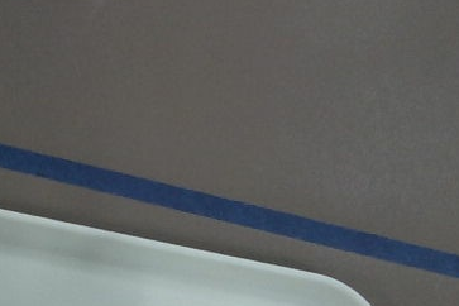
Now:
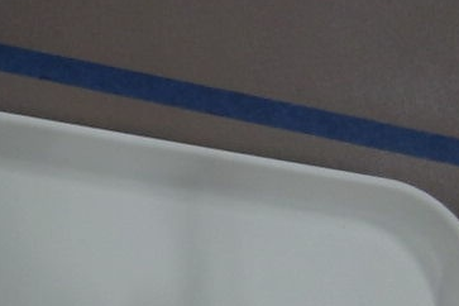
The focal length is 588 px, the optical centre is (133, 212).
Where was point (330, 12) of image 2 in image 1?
[280, 125]
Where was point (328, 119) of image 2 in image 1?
[274, 217]
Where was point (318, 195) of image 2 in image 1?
[262, 283]
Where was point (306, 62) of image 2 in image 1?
[258, 168]
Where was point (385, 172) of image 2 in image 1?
[319, 263]
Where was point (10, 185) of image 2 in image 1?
[9, 268]
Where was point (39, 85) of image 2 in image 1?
[35, 181]
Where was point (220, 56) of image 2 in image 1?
[187, 160]
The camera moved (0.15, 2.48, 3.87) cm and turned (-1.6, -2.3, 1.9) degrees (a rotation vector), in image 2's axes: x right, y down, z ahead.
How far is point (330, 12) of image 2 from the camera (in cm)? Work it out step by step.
Match in image 1: (280, 125)
Lens distortion: small
With the camera's turn undone = (280, 125) rotated by (1.6, 2.3, -1.9) degrees = (303, 102)
Shift in y = 102 - 12 = 90 px
Pixels from centre = 102 - 212 = -110 px
Depth = (focal length * move down - pixels from centre * move ahead) / shift = (588 * 2.48 - (-110) * 3.87) / 90 = (1458.24 - (-425.7)) / 90 = 1883.94 / 90 = 20.9 cm
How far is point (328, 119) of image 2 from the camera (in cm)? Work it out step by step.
Match in image 1: (274, 217)
Lens distortion: small
With the camera's turn undone = (274, 217) rotated by (1.6, 2.3, -1.9) degrees = (299, 195)
Shift in y = 195 - 119 = 76 px
Pixels from centre = 195 - 212 = -17 px
Depth = (focal length * move down - pixels from centre * move ahead) / shift = (588 * 2.48 - (-17) * 3.87) / 76 = (1458.24 - (-65.79)) / 76 = 1524.03 / 76 = 20.1 cm
